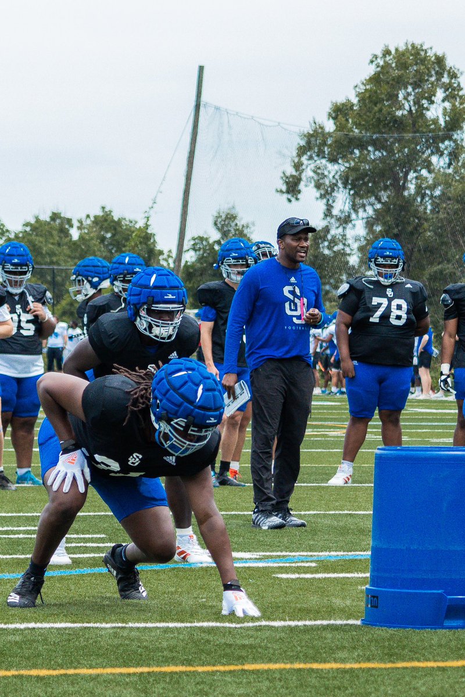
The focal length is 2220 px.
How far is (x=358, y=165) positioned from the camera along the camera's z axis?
208ft

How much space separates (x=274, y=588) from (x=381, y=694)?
3568 mm

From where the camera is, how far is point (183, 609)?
9.30 meters

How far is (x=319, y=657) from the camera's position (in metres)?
7.55

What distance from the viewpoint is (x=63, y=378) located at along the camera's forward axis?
921cm

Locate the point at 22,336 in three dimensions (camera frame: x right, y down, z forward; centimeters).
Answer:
(-175, -10, 1852)

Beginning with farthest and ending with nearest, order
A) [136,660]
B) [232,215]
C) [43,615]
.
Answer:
[232,215] > [43,615] > [136,660]

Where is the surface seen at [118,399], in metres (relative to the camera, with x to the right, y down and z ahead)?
(-0.43, 0.19, 8.45)

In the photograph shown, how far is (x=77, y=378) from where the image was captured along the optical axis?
362 inches

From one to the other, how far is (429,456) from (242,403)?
22.1ft

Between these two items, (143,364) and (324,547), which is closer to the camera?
(143,364)

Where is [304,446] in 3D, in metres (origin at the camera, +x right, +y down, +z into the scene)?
(0.86, 1.17, 26.50)

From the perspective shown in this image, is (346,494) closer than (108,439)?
No

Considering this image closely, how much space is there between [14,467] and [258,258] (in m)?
4.10

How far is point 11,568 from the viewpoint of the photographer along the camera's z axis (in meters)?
11.2

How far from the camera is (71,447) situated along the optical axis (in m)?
9.24

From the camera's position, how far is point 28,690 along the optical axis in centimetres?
677

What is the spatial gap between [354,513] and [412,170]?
50481mm

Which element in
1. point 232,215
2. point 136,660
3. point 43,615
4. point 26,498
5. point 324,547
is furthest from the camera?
point 232,215

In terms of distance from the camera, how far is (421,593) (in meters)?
8.49

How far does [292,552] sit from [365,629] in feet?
12.1

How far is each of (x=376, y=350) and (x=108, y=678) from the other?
34.9 ft

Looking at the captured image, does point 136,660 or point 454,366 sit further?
point 454,366
